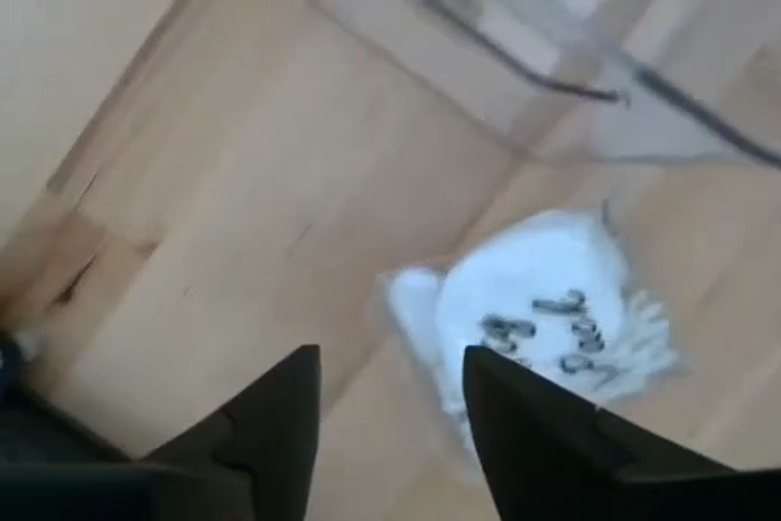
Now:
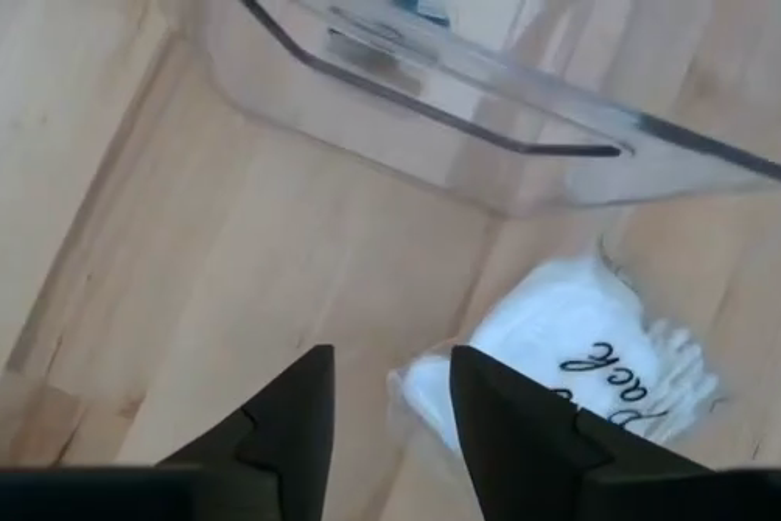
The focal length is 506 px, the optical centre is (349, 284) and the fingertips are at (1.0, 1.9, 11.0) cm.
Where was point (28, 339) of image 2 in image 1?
[70, 165]
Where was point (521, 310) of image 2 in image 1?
[513, 245]
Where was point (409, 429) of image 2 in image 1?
[385, 329]
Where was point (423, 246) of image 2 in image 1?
[442, 168]
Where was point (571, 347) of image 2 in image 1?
[548, 289]
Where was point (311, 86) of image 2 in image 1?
out of view
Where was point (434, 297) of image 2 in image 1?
[439, 219]
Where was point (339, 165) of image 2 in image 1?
[383, 74]
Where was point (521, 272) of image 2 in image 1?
[526, 213]
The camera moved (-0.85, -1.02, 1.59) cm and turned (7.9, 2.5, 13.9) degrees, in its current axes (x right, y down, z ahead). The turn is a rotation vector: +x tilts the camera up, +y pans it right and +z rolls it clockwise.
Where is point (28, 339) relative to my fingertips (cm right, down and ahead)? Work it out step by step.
Match in image 1: (70, 165)
Lens distortion: small
Without the rotation = (70, 165) rotated by (-7.9, -2.5, -13.9) degrees = (32, 307)
Shift in y = 307 − 339 = -32 px
Pixels from centre = 307 − 284 = 23 px
Depth = (focal length × move down − pixels from centre × move ahead) / shift = (506 × (-1.02) − 23 × 1.59) / (-32) = (-516.12 − 36.57) / (-32) = -552.69 / (-32) = 17.3 cm
Right of the camera = (x − centre x) × depth / focal length = (28 − 349) × 17.3 / 506 = -11.0 cm
Down from the camera = (y − centre y) × depth / focal length = (339 − 284) × 17.3 / 506 = 1.9 cm
From the fingertips = (right, down, depth) − fingertips = (-11.0, 1.9, 17.3) − (1.0, 1.9, 11.0) = (-12.0, 0.0, 6.3) cm
Is that point where the fingertips would close? no
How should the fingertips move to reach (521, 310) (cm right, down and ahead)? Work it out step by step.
Match in image 1: (513, 245)
Lens distortion: small
Without the rotation = (513, 245) rotated by (-7.9, -2.5, -13.9) degrees = (483, 279)
Shift in x = 483 − 521 = -38 px
Pixels from centre = 483 − 349 = 134 px
Depth = (focal length × move right − pixels from centre × move ahead) / shift = (506 × (-0.85) − 134 × 1.59) / (-38) = (-430.1 − 213.06) / (-38) = -643.16 / (-38) = 16.9 cm
Right of the camera = (x − centre x) × depth / focal length = (521 − 349) × 16.9 / 506 = 5.7 cm
Down from the camera = (y − centre y) × depth / focal length = (310 − 284) × 16.9 / 506 = 0.9 cm
From the fingertips = (right, down, depth) − fingertips = (5.7, 0.9, 16.9) − (1.0, 1.9, 11.0) = (4.7, -1.0, 5.9) cm
Is that point where the fingertips would close? no
